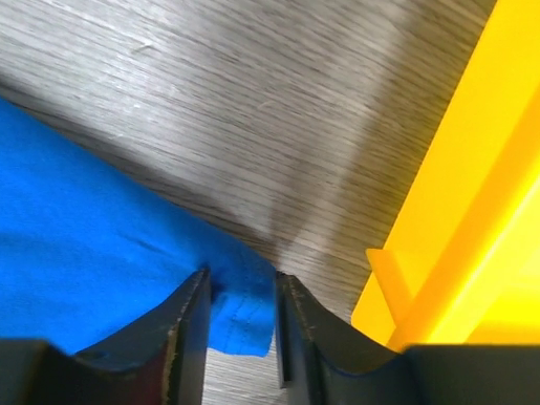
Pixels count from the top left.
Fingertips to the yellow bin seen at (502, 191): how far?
The gap is 8.9 centimetres.
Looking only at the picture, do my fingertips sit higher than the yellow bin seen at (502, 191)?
No.
